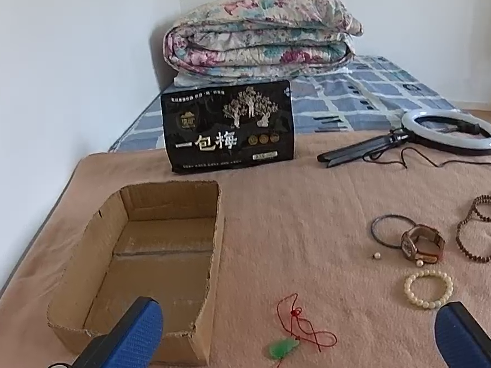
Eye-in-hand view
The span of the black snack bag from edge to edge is 156 mm.
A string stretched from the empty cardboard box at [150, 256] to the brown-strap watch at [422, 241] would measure 370 mm.
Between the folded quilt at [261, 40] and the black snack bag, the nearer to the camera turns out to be the black snack bag.
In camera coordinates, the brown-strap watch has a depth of 447 mm.
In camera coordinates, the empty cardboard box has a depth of 430 mm.
